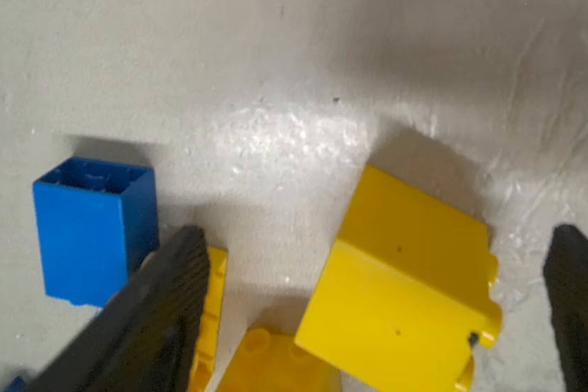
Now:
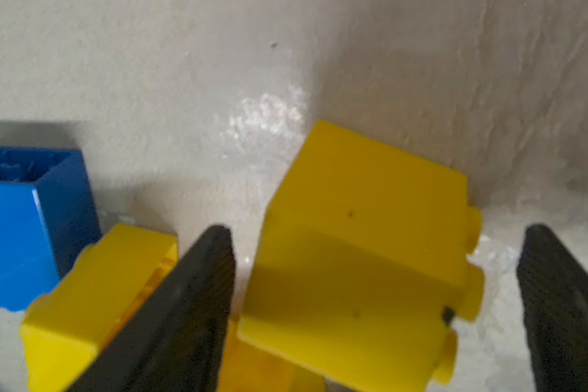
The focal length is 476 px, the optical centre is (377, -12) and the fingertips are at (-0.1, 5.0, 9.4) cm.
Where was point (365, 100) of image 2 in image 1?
[406, 154]
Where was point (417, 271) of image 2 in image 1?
[450, 299]
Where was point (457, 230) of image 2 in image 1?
[483, 269]
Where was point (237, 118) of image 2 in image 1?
[296, 157]
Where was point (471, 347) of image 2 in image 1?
[475, 375]
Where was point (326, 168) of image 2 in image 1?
[377, 209]
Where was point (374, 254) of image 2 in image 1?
[420, 284]
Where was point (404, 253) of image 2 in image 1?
[442, 285]
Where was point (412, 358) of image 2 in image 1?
[440, 373]
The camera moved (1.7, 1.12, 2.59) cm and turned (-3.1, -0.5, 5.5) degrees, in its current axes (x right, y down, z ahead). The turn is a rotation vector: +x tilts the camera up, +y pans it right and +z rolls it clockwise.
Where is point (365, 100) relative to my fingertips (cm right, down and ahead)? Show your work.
In image 1: (406, 154)
Lens distortion: small
Corrected for the turn = (406, 154) rotated by (3.1, 0.5, -5.5) degrees = (424, 122)
Shift in x = 424 - 365 = 59 px
Pixels from centre = 424 - 377 = 47 px
Depth = (focal length × move right - pixels from centre × move ahead) / shift = (476 × 1.7 - 47 × 2.59) / 59 = (809.2 - 121.73) / 59 = 687.47 / 59 = 11.7 cm
Right of the camera = (x - centre x) × depth / focal length = (365 - 377) × 11.7 / 476 = -0.3 cm
Down from the camera = (y - centre y) × depth / focal length = (100 - (-12)) × 11.7 / 476 = 2.8 cm
Offset = (right, down, depth) - fingertips = (-0.3, 2.8, 11.7) - (-0.1, 5.0, 9.4) = (-0.2, -2.2, 2.3) cm
Between the fingers? no
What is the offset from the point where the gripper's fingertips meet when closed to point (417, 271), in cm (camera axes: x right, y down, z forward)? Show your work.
In image 1: (450, 299)
Lens distortion: small
Corrected for the turn = (450, 299) rotated by (3.1, 0.5, -5.5) degrees = (479, 256)
Shift in x = 479 - 417 = 62 px
Pixels from centre = 479 - 377 = 102 px
Depth = (focal length × move right - pixels from centre × move ahead) / shift = (476 × 1.7 - 102 × 2.59) / 62 = (809.2 - 264.18) / 62 = 545.02 / 62 = 8.8 cm
Right of the camera ≈ 0.7 cm
Down from the camera ≈ 4.9 cm
Offset = (right, down, depth) - fingertips = (0.7, 4.9, 8.8) - (-0.1, 5.0, 9.4) = (0.8, -0.1, -0.6) cm
Between the fingers? yes
